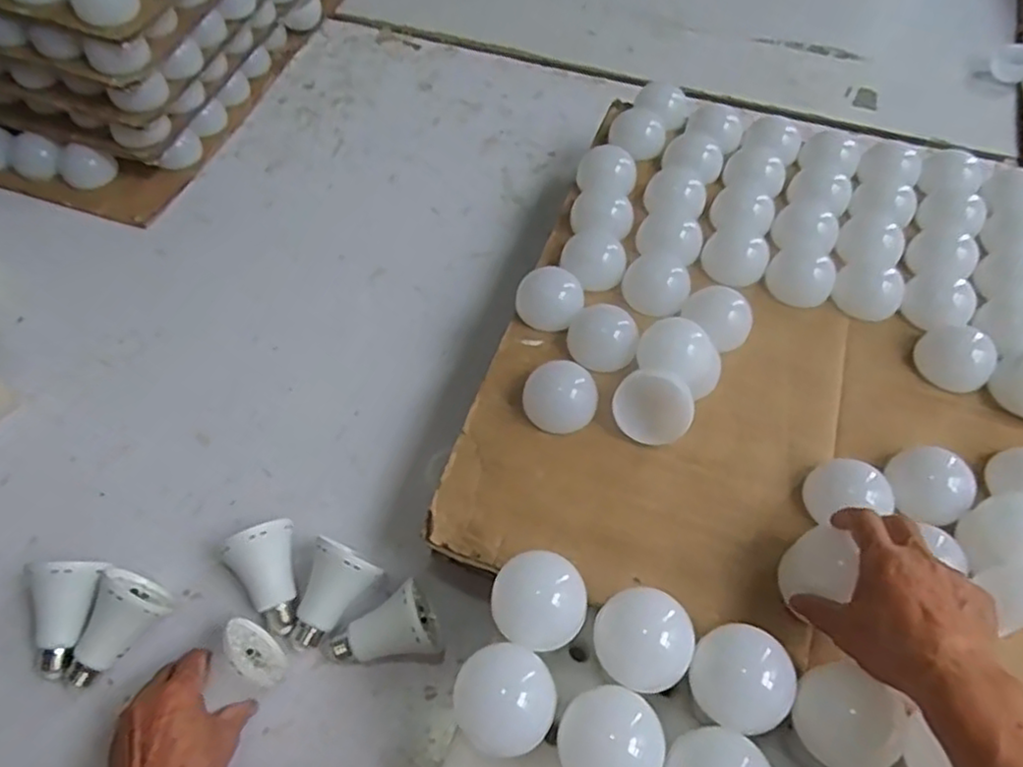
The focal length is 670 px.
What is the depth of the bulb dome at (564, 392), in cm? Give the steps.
Edge pixels: (521, 397), (598, 397)
True size: about 6.7 cm
Apparent size = 598 - 521 = 77 px
Depth = focal length * true size / apparent size = 670 * 6.7 / 77 = 58.3 cm
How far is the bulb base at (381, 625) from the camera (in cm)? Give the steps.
Edge pixels: (332, 658), (421, 591)
True size: about 9.2 cm
Apparent size = sqrt((421 - 332)^2 + (658 - 591)^2) = 111 px
Depth = focal length * true size / apparent size = 670 * 9.2 / 111 = 55.5 cm
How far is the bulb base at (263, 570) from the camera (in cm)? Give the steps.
Edge pixels: (273, 520), (281, 637)
True size: about 10.1 cm
Apparent size = sqrt((281 - 273)^2 + (637 - 520)^2) = 117 px
Depth = focal length * true size / apparent size = 670 * 10.1 / 117 = 57.8 cm
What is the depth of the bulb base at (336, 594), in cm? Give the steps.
Edge pixels: (332, 540), (301, 650)
True size: about 9.7 cm
Apparent size = sqrt((332 - 301)^2 + (650 - 540)^2) = 114 px
Depth = focal length * true size / apparent size = 670 * 9.7 / 114 = 57.0 cm
